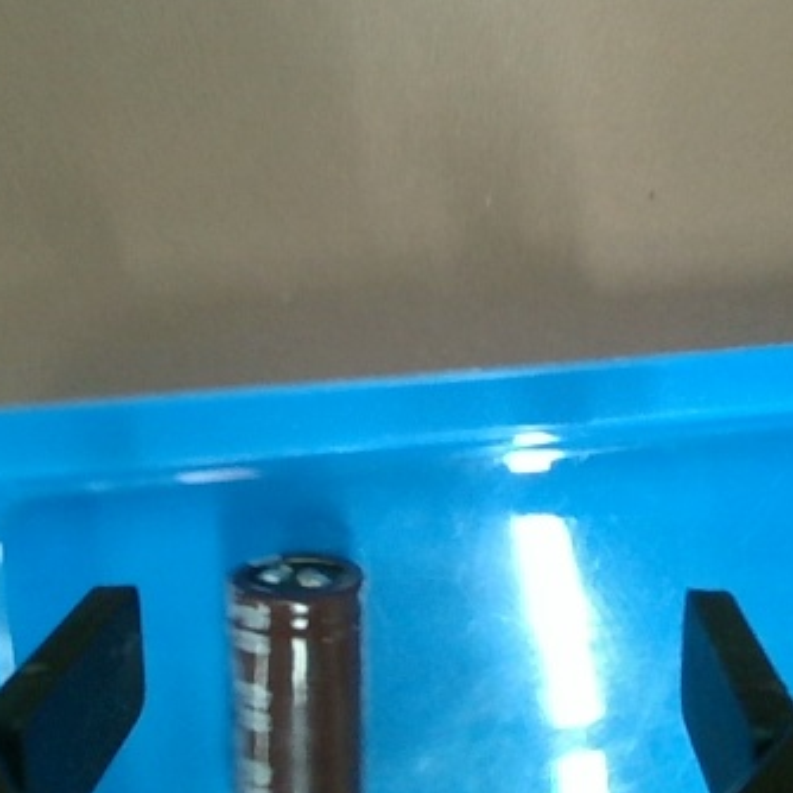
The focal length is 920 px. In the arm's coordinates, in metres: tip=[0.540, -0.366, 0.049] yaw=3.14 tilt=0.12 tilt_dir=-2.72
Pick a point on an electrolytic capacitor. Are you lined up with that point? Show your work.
Electrolytic capacitor: pixel (293, 696)
Spot straight below the gripper: (403, 546)
Error right in the picture ≈ -0.024 m
Error up in the picture ≈ -0.022 m
Picture right, in the arm's axes = (cos(yaw), sin(yaw)) = (cos(3.14), sin(3.14)) = (-1.000, 0.002)
Picture up, in the arm's axes = (-sin(yaw), cos(yaw)) = (-0.002, -1.000)
Move = error right * picture right + error up * picture up = -0.024 * (-1.000, 0.002) + (-0.022) * (-0.002, -1.000) = (0.024, 0.022) m
Target = tip + move = (0.540, -0.366) + (0.024, 0.022) = (0.564, -0.344) m
Length of the move = sqrt(0.024^2 + 0.022^2) = 0.033 m
Lined up (within 0.02 m)? 0.033 >= 0.02, so no
